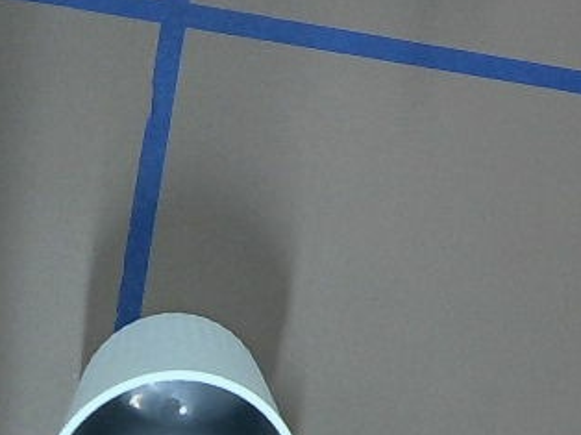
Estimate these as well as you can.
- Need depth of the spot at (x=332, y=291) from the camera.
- 36.1cm.
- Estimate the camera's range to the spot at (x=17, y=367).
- 34.5cm.
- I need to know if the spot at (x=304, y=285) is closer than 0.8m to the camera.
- Yes.
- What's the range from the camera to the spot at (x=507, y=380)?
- 37.7cm.
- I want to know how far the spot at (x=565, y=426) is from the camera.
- 38.4cm.
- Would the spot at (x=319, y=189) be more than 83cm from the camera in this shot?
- No.
